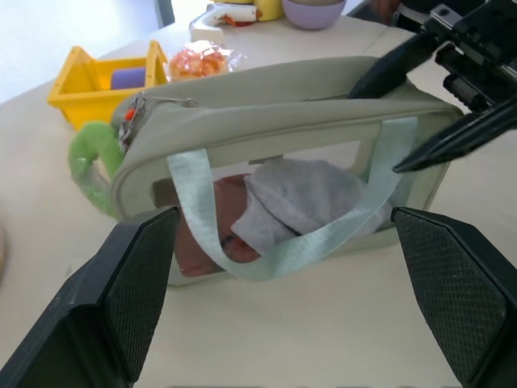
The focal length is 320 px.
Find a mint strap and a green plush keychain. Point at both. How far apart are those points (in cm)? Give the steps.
Mint strap: pixel (284, 258), depth ~ 23.3 cm
Green plush keychain: pixel (90, 158), depth ~ 23.5 cm
Gap across the image ~ 16.2 cm
Depth gap = 23.5 - 23.3 = 0.2 cm
Total distance = sqrt(gap across the image**2 + depth gap**2) = sqrt(16.2**2 + 0.2**2) = 16.2 cm
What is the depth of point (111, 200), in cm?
19.6
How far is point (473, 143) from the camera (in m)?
0.173
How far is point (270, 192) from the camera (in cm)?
27.7
